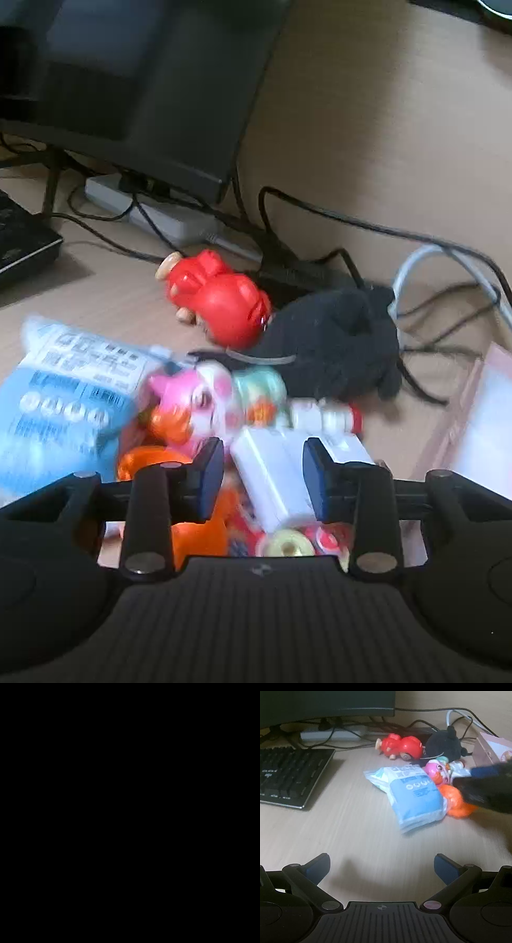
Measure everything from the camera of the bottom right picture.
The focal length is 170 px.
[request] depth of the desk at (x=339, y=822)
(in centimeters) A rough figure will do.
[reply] approx. 22 cm
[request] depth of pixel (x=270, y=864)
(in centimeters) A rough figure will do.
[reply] approx. 17 cm
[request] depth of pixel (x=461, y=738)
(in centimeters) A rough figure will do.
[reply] approx. 40 cm
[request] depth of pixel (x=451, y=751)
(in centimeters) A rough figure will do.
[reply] approx. 27 cm
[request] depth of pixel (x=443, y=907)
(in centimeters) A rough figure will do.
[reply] approx. 6 cm
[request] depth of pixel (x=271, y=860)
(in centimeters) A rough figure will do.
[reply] approx. 18 cm
